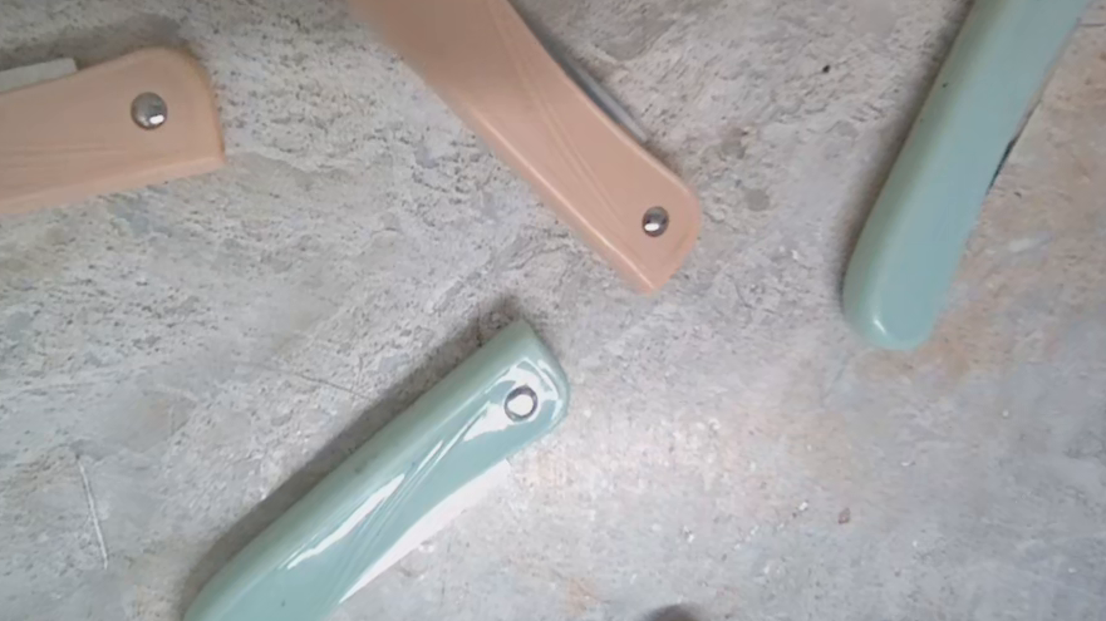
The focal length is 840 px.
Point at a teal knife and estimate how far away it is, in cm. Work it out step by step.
Position in the image: (493, 407)
Edge pixels: (333, 472), (404, 553)
Size in pixels = √((404 - 333)² + (553 - 472)²) = 108 px
Actual size ≈ 2.2 cm
Depth = focal length · actual size / size in pixels = 840 · 2.2 / 108 = 17.1 cm
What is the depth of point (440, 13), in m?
0.150
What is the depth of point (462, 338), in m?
0.176
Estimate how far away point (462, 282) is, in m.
0.174
